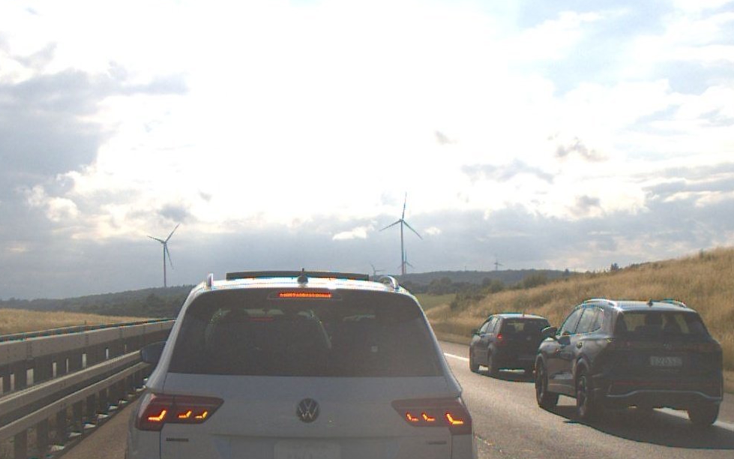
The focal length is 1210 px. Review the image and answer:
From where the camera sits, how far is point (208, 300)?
5759 mm

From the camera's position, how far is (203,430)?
216 inches

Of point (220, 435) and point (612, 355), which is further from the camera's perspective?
point (612, 355)

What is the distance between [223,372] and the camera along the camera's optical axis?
18.0 ft

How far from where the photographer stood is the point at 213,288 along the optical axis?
6.05 m

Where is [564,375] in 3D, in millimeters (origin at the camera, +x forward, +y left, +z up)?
(16129, -2607, -1842)

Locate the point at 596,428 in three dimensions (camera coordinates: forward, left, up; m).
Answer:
(15.95, -2.99, -2.48)

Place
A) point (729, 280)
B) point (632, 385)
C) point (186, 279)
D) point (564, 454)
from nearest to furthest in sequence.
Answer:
1. point (186, 279)
2. point (564, 454)
3. point (632, 385)
4. point (729, 280)

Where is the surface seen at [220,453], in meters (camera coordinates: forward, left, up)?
(5.50, 0.68, -0.98)

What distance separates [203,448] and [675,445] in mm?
9650

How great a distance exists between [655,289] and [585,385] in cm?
4617

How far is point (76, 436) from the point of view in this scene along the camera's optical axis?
48.6 ft

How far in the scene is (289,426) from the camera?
19.2 ft

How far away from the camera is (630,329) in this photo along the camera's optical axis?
1618 cm

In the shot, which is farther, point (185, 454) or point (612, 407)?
point (612, 407)

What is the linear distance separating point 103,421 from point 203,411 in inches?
464

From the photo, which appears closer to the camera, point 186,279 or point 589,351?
point 186,279

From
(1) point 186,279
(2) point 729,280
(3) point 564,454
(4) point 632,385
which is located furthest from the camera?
(2) point 729,280

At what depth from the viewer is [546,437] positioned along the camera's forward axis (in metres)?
14.5

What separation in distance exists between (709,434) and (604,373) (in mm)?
1542

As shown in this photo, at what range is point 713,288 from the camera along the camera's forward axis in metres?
59.9

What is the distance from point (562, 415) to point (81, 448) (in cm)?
744

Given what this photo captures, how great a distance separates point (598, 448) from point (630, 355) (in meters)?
2.88
